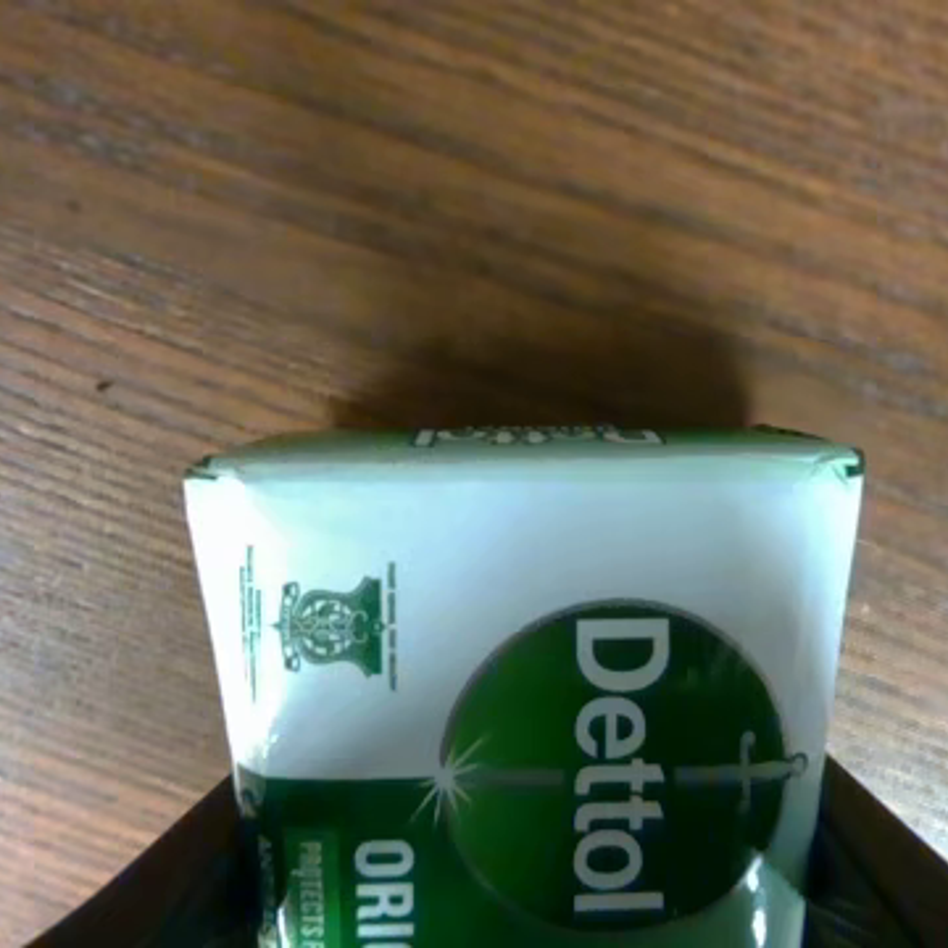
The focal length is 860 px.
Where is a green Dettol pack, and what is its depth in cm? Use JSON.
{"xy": [525, 606], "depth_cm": 6.6}
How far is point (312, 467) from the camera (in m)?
0.065
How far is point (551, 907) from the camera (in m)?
0.069
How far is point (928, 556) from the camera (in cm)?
10.0
